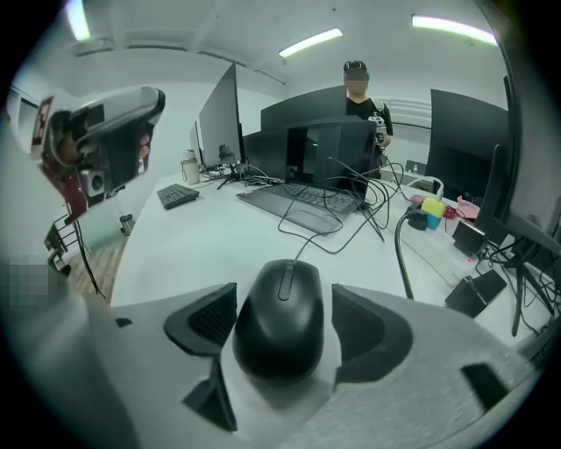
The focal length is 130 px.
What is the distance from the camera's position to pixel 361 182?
333 mm

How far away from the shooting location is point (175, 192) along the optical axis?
1.491ft

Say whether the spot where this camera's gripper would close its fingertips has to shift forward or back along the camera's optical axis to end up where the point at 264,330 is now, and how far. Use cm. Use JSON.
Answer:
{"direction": "back", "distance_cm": 4.3}

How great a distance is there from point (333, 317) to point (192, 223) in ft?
1.03

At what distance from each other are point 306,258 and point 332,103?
69.2cm

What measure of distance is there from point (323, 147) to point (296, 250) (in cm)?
35.8

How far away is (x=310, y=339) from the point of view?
6.2cm

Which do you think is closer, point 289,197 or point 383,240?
point 383,240

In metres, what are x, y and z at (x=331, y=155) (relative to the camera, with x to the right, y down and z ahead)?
(0.155, -0.205, 0.372)

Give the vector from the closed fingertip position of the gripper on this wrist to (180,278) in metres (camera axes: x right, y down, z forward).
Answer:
(-0.125, 0.021, 0.032)

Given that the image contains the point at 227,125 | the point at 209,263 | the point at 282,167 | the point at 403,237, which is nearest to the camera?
the point at 209,263

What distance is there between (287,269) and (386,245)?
194 millimetres

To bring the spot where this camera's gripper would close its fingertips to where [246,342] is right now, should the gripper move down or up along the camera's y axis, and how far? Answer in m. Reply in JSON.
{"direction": "down", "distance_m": 0.018}

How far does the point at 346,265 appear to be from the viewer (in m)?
0.16

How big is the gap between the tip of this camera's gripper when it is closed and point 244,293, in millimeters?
47

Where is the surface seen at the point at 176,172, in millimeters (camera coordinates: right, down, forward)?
(-2003, -938, 2039)

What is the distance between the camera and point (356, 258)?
170mm

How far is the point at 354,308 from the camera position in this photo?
0.183 ft

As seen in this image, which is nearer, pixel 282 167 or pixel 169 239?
pixel 169 239

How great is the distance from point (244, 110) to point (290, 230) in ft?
12.61

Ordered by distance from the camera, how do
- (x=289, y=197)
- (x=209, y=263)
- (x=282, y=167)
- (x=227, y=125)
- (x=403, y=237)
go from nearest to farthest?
(x=209, y=263) → (x=403, y=237) → (x=289, y=197) → (x=227, y=125) → (x=282, y=167)

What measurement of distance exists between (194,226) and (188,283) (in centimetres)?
15.7

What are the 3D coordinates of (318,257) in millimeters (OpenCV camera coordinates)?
(51, 50, 177)

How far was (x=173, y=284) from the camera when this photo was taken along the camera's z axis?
0.423ft

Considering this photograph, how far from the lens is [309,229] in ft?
0.78

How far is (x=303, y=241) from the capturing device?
0.21 meters

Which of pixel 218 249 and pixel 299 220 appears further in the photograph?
pixel 299 220
